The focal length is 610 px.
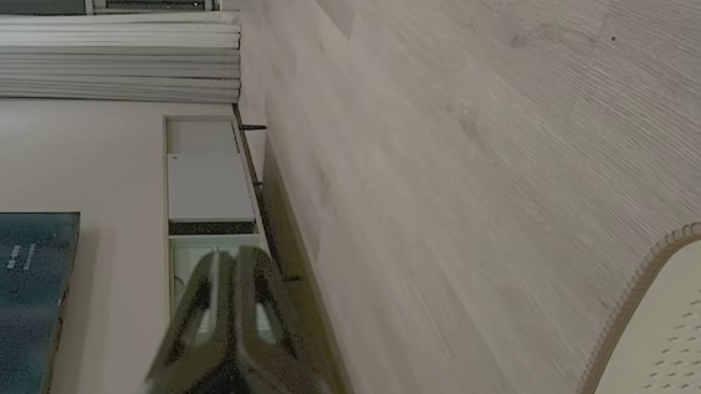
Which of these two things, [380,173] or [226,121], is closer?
[380,173]

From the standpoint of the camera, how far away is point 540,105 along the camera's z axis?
0.897 meters

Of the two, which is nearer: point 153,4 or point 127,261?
point 127,261

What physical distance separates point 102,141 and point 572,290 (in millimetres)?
3089

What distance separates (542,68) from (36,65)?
12.212 feet

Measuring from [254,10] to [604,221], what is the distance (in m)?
2.977

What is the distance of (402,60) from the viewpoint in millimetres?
1363

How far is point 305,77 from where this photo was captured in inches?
89.75

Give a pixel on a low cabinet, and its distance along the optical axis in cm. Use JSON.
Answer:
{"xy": [206, 188], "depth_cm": 238.9}

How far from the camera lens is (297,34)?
7.869 ft

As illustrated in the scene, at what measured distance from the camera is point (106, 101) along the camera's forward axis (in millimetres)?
3931

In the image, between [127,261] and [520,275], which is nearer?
[520,275]

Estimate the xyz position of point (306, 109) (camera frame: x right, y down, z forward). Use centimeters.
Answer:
(-16.0, -31.2, 225.3)

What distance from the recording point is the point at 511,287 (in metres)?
0.990

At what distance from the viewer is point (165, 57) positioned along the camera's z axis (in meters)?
3.951

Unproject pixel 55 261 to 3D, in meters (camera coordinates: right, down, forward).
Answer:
(-1.116, 0.255, 2.219)

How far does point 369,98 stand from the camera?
1.574 meters

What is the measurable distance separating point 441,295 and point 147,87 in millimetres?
3269
